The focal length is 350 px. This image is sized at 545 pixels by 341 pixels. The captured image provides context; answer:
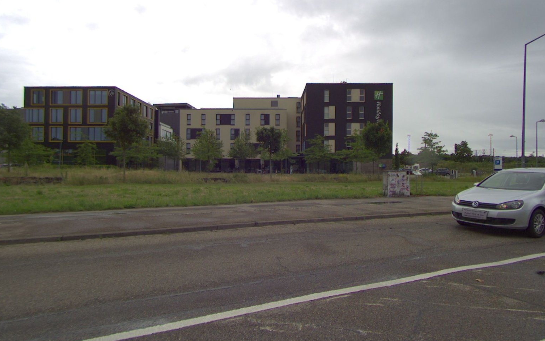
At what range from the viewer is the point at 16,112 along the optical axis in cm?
3165

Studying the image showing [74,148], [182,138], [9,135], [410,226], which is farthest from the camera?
[182,138]

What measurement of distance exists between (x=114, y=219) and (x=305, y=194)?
7684mm

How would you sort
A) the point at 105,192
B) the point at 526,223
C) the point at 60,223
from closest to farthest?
the point at 60,223 → the point at 526,223 → the point at 105,192

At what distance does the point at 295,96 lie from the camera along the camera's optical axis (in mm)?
77387

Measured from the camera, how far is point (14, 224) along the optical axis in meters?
6.71

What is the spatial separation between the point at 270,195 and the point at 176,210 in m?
4.44

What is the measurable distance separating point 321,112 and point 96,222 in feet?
197

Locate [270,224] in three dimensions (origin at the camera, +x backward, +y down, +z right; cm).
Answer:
(-766, 114, -5)

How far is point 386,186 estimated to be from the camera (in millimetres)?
15659

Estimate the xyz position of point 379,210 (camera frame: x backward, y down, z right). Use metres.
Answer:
(-10.11, 1.08, 3.04)

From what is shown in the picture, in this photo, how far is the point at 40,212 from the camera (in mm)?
8397

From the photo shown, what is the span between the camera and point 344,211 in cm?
948

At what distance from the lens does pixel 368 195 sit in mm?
13968

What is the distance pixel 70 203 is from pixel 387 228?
28.0 ft

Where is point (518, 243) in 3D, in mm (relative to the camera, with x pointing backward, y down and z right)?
(-6636, 1276, 4486)

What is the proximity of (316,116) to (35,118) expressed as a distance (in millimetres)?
53711

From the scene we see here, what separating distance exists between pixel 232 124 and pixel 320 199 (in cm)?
6406

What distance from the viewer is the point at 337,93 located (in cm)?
6465

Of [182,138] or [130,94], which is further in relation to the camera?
[130,94]

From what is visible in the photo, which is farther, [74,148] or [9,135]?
[74,148]

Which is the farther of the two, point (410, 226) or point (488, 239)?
point (410, 226)

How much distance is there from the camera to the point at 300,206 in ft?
33.8
